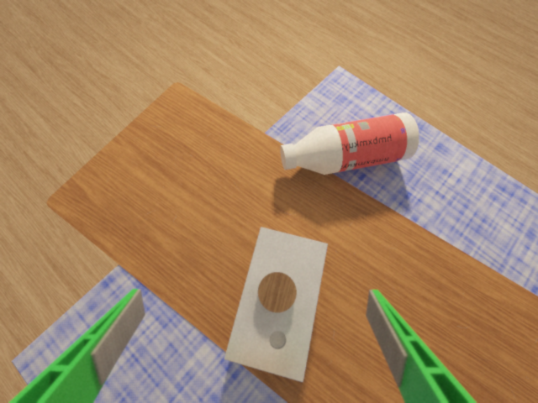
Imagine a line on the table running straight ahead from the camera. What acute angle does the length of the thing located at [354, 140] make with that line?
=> approx. 76°
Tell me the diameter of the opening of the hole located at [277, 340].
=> approx. 15mm
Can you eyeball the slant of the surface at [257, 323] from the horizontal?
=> approx. 0°
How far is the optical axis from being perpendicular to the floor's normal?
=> approx. 68°
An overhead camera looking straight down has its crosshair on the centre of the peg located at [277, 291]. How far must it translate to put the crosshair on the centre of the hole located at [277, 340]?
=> approx. 39mm
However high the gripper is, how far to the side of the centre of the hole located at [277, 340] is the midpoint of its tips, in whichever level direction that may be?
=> approx. 32mm
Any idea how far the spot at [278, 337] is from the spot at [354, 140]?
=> approx. 222mm
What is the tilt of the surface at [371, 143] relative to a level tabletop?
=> approx. 33°
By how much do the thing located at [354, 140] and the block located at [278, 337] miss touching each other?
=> approx. 85mm
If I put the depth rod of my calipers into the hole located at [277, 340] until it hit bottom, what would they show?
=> approx. 11mm
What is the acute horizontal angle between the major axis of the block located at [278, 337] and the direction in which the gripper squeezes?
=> approx. 76°
